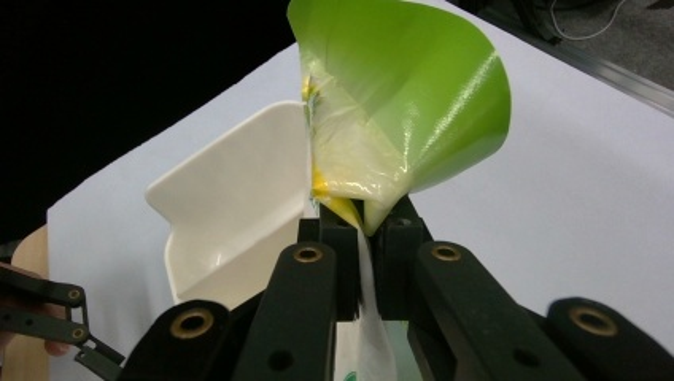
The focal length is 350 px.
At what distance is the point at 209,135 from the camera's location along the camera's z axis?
378 mm

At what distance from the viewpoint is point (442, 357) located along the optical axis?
0.066m

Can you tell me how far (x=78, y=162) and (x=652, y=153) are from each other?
144.0 cm

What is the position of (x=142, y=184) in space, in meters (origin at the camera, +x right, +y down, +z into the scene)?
(-0.209, -0.006, 0.371)

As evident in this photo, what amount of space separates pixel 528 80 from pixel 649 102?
979 millimetres

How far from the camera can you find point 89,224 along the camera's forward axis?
0.364 metres

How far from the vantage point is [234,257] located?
0.211 metres

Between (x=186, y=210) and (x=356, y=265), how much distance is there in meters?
0.195

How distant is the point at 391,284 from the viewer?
0.083 meters

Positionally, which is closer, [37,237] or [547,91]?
[547,91]

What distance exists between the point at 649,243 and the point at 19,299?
14.48 inches

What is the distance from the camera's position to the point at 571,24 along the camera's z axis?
3.883 ft

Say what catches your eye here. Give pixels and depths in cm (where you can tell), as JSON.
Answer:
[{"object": "tray", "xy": [231, 197], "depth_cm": 25.7}, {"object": "bag", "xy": [398, 111]}]

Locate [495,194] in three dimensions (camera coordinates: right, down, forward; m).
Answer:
(0.115, 0.003, 0.249)

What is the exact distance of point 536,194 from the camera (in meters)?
0.240

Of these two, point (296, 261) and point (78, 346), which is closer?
point (296, 261)

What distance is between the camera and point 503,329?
0.052 m

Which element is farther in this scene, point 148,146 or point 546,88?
point 148,146
